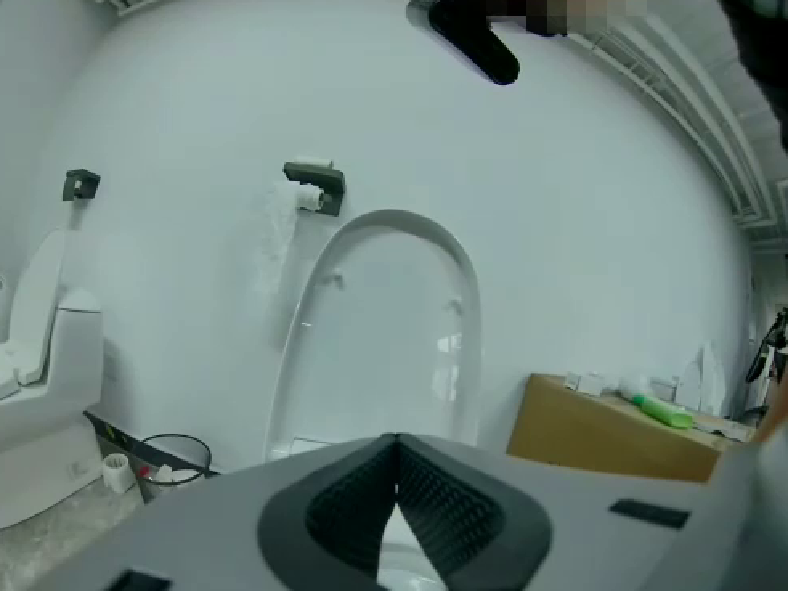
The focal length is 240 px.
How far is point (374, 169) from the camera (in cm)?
67.5
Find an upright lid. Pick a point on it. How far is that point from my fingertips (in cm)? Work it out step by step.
Where the fingertips would meet: pixel (407, 425), depth ≈ 11.0 cm
Upright lid: pixel (392, 318), depth ≈ 48.1 cm
Forward = object depth − fingertip depth = 48.1 − 11.0 = 37.1 cm
Right of the fingertips ≈ -0.6 cm
Down from the fingertips ≈ -4.4 cm
Straight-line distance = √(forward² + right² + down²) = √(37.1² + (-0.6)² + (-4.4)²) = 37.4 cm
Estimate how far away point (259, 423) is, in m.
0.655
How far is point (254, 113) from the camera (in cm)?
62.4
